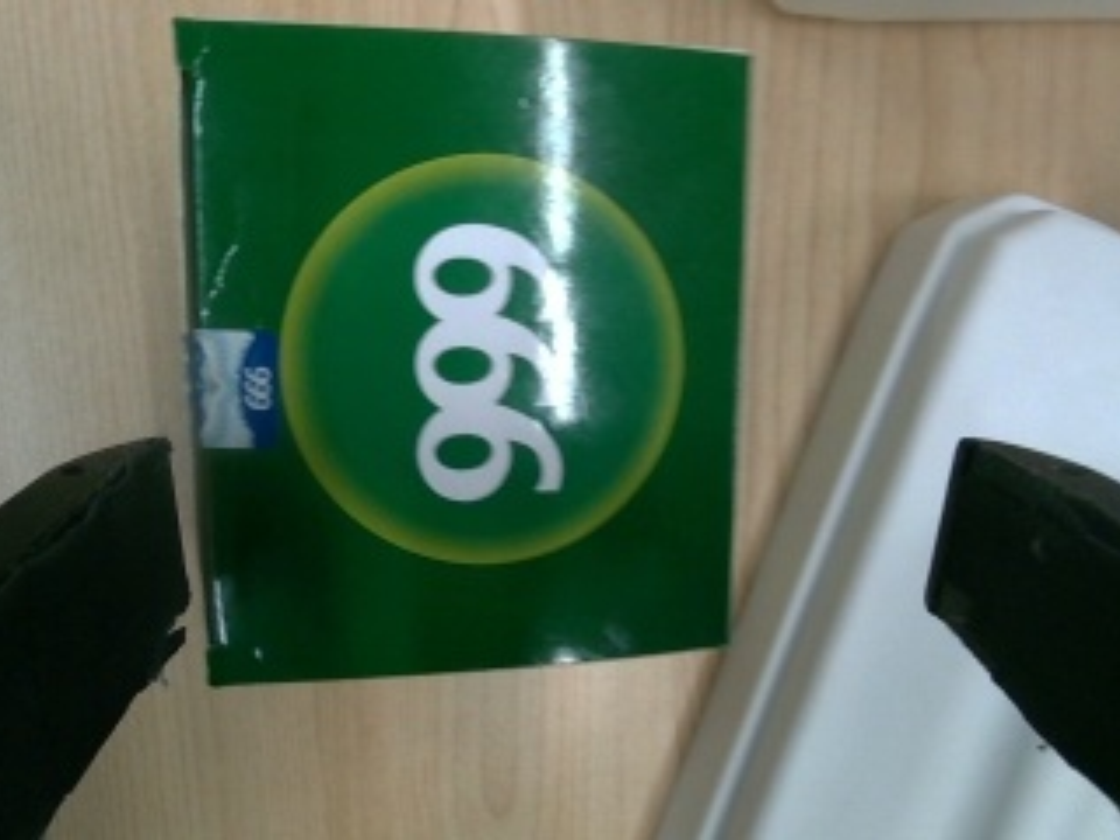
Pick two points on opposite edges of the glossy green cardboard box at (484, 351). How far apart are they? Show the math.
True size: about 7.3 cm
Edges: (194, 351), (736, 351)
Size in the image = 736 - 194 = 542 px
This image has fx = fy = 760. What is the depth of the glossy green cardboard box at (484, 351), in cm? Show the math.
Distance from the camera = focal length * true size / size in the image = 760 * 7.3 / 542 = 10.2 cm
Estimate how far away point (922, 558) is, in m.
0.171
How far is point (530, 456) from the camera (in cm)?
10.4
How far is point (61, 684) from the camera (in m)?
0.067
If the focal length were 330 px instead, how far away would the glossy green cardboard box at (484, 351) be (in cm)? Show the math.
Distance from the camera = focal length * true size / size in the image = 330 * 7.3 / 542 = 4.4 cm
